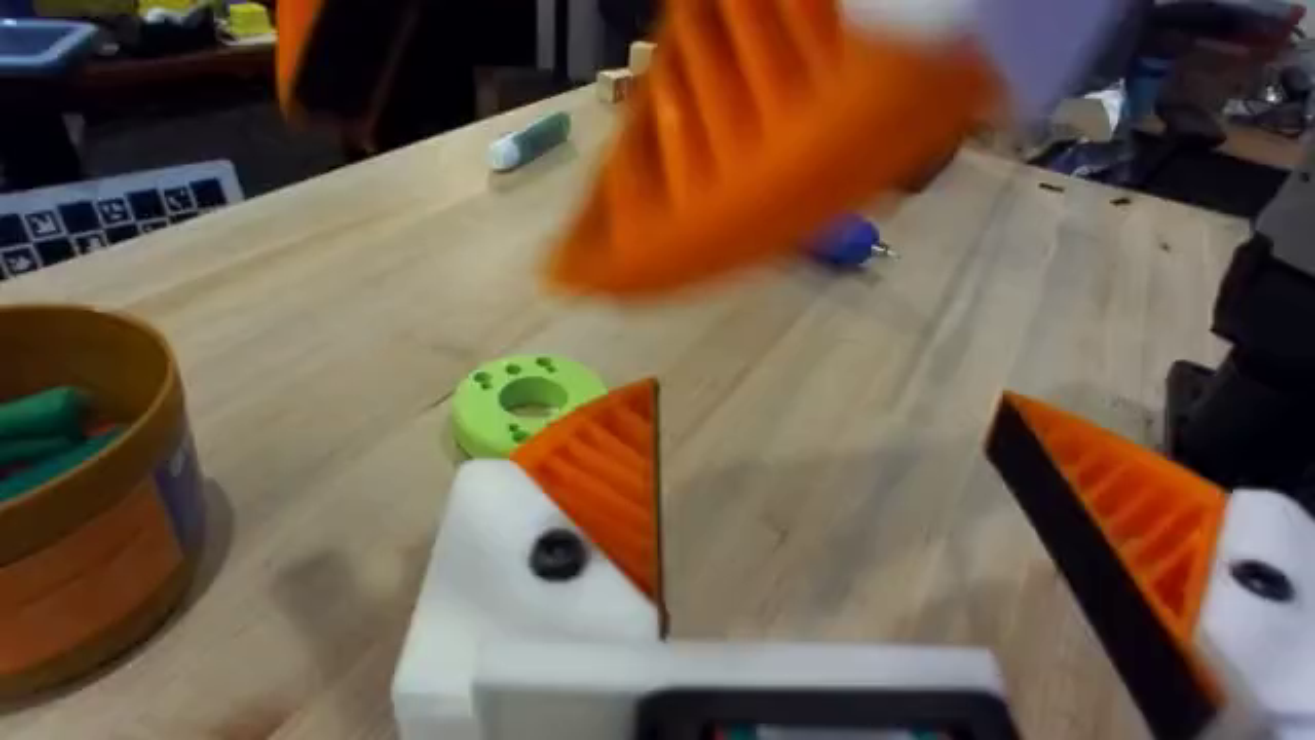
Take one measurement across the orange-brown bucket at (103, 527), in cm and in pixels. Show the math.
True size ≈ 14.3 cm
Edge pixels: (101, 313), (101, 662)
Size in pixels = 662 − 313 = 349 px
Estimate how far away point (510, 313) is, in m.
0.53
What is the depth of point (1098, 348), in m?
0.56
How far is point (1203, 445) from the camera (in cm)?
42.4
